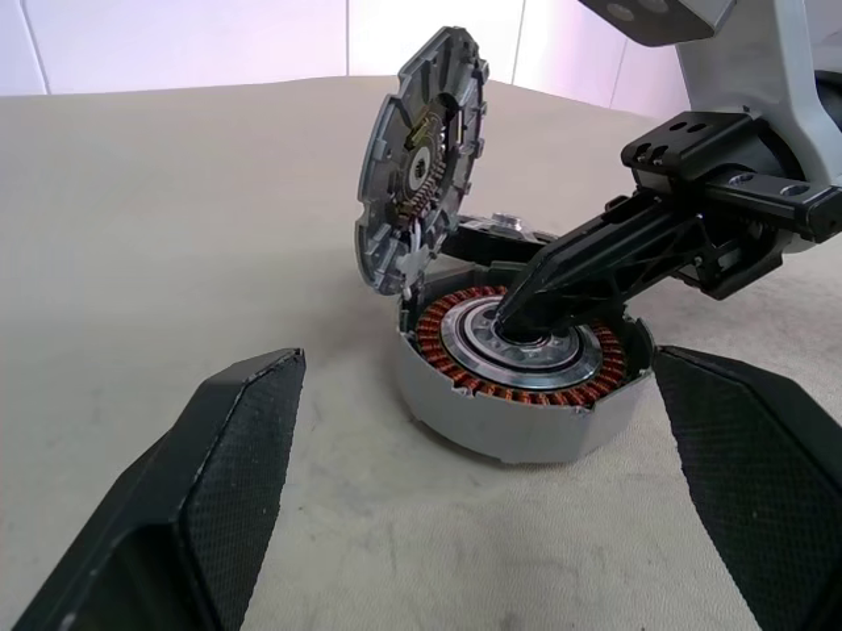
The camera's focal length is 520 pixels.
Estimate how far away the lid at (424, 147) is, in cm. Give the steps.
True span ≈ 7.4 cm
Endpoints: (377, 292), (463, 30)
Apparent span = sqrt((463 - 377)^2 + (292 - 30)^2) = 276 px
Depth = focal length * true span / apparent span = 520 * 7.4 / 276 = 13.9 cm
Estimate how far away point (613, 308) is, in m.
0.17
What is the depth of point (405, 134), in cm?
13.5
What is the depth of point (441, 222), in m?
0.18
